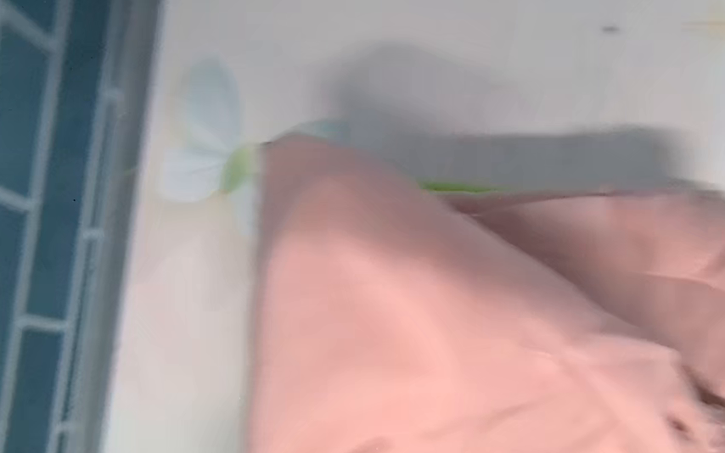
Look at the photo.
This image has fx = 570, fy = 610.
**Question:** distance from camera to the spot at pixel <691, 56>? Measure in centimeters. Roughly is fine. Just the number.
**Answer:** 32

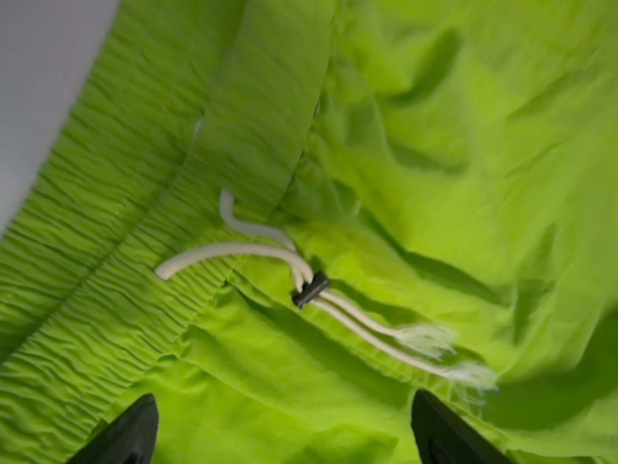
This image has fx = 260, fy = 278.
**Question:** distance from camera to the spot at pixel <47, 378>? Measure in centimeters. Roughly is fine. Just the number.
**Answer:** 9

